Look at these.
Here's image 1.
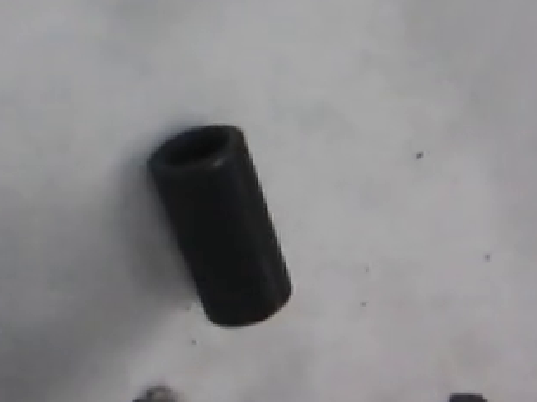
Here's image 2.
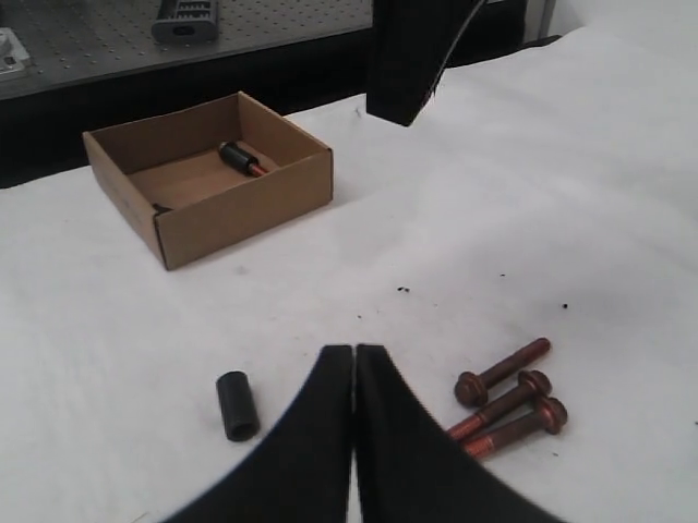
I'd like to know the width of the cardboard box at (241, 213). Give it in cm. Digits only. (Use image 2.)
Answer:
16.2
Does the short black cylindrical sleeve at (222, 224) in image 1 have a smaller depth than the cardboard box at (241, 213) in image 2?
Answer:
Yes.
